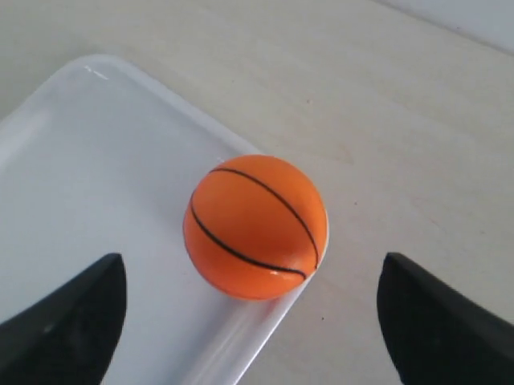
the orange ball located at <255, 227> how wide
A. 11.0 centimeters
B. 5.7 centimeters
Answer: B
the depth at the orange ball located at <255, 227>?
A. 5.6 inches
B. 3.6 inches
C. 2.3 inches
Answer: A
